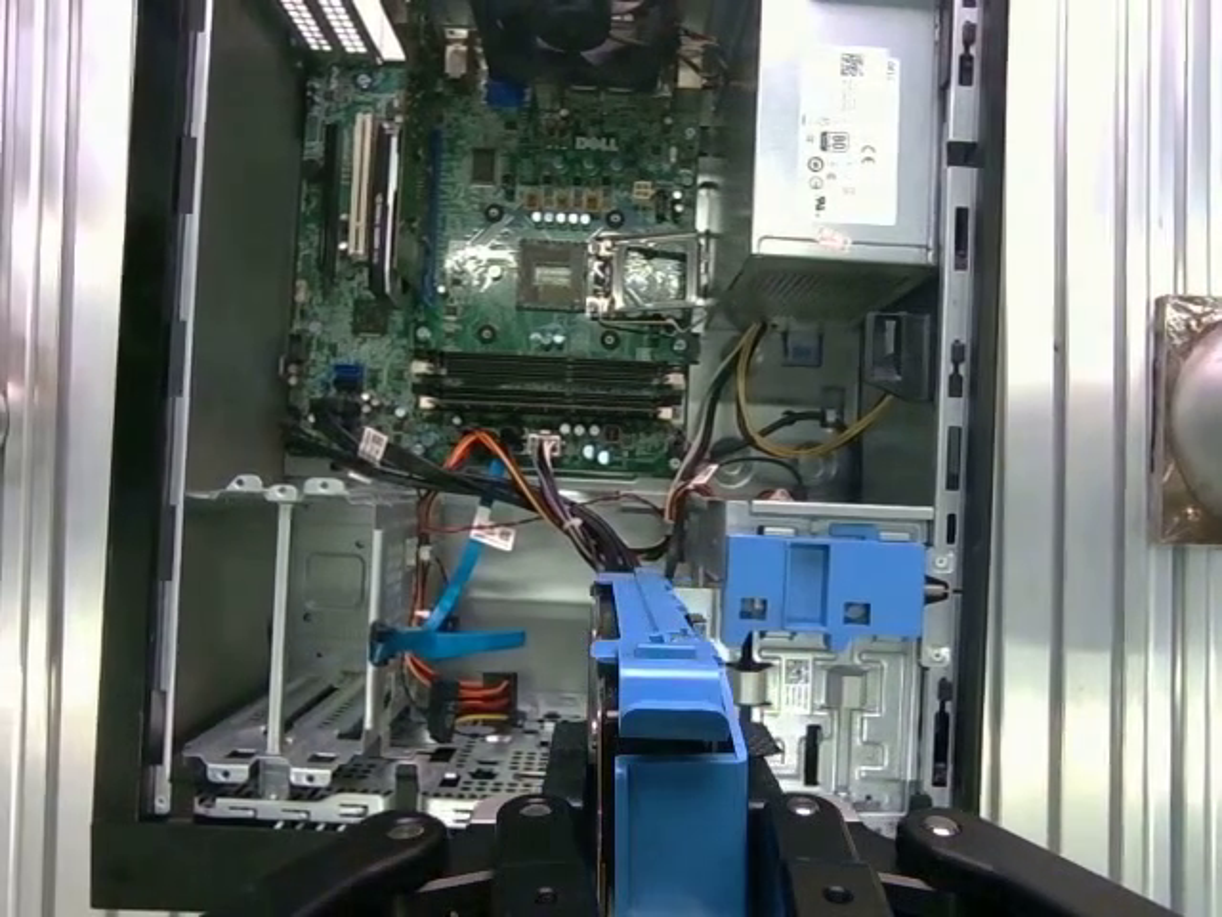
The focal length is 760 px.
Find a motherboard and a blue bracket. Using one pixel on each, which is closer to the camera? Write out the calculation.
Motherboard: at (537, 268), depth: about 46.1 cm
Blue bracket: at (671, 696), depth: about 12.5 cm
Comparison: 12.5 < 46.1
Closer: blue bracket
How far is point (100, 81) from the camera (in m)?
0.483
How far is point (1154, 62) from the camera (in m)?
0.491
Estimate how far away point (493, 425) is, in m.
0.452
